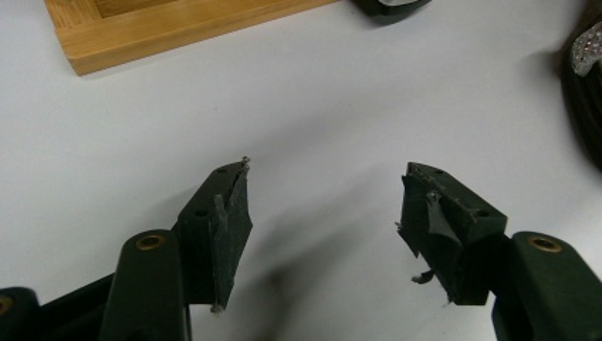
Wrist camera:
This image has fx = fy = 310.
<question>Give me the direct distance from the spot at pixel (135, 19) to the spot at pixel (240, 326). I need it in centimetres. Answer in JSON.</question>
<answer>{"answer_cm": 14.7}</answer>
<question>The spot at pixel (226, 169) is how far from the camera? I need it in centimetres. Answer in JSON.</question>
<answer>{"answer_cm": 8.9}</answer>
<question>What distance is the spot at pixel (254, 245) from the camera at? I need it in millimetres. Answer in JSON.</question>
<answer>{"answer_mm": 123}</answer>
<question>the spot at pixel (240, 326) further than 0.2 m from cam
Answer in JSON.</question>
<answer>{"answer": false}</answer>
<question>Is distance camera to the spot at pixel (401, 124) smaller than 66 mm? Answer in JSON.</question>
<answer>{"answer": false}</answer>
